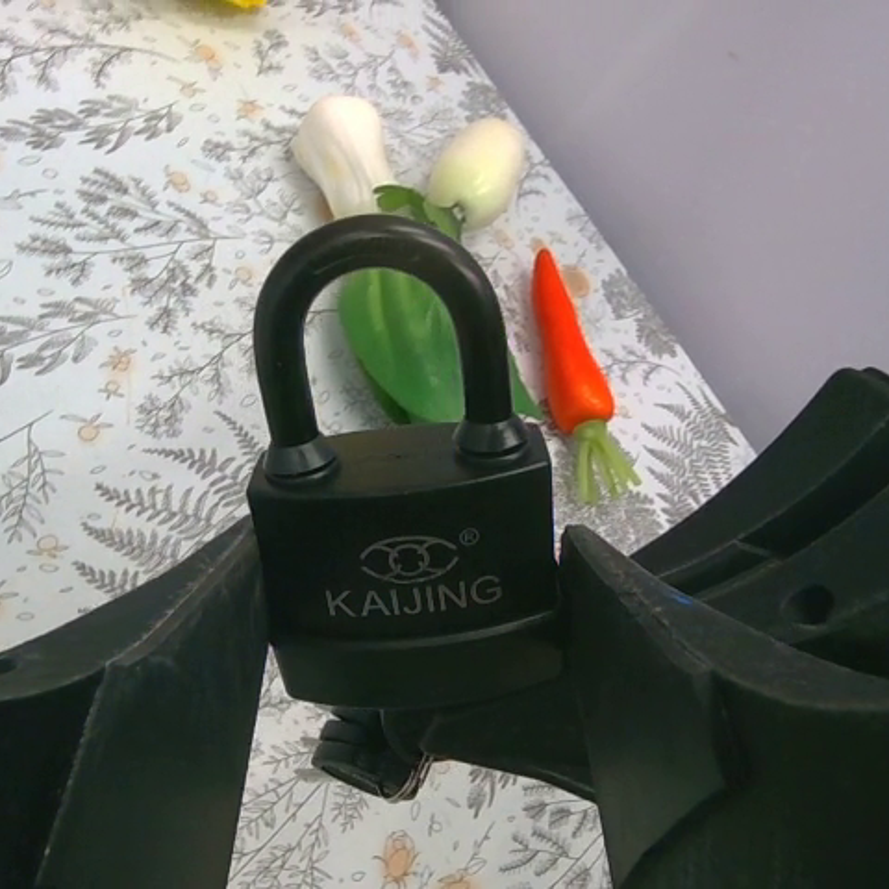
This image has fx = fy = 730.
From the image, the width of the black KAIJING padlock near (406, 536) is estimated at 51 mm.
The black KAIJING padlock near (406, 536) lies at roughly 122 mm from the camera.
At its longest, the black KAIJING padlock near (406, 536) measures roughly 86 mm.
